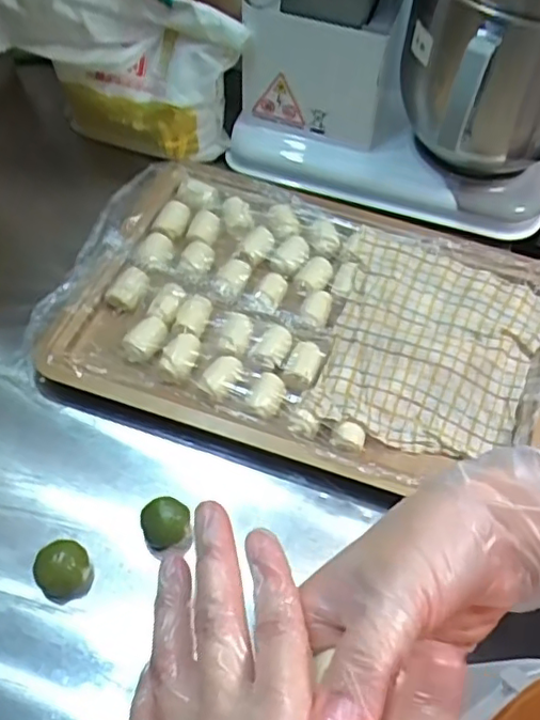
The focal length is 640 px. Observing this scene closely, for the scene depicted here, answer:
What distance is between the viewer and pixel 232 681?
19.1 centimetres

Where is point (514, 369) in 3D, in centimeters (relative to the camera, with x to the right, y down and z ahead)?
(24.7, 0.9, 63.7)

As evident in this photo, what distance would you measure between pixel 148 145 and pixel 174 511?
520 millimetres

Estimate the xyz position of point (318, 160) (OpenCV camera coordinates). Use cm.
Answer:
(6.2, -25.0, 82.3)

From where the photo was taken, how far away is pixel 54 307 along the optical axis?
0.668m

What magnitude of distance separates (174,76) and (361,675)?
76.3 centimetres

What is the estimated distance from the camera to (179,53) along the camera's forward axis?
2.573 ft

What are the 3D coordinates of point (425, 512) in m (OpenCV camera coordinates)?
(0.056, 0.054, 0.224)

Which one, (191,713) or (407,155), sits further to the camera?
(407,155)

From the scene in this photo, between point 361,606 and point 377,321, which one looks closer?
point 361,606

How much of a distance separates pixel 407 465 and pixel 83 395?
1.010 feet

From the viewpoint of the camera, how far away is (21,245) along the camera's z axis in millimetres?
1161

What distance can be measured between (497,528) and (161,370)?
0.437 metres

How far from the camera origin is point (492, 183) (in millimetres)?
774

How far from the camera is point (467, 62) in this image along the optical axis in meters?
0.587

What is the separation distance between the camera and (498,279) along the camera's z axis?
70.2 cm

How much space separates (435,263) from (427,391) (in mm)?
175

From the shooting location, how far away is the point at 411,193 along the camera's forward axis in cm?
77.8

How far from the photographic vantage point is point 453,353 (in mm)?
630

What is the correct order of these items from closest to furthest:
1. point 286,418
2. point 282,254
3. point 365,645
1. point 365,645
2. point 286,418
3. point 282,254

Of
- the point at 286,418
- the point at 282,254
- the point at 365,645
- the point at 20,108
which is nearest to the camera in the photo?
the point at 365,645

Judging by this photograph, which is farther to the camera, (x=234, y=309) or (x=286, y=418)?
(x=234, y=309)

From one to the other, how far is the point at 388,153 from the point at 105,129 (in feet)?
1.229
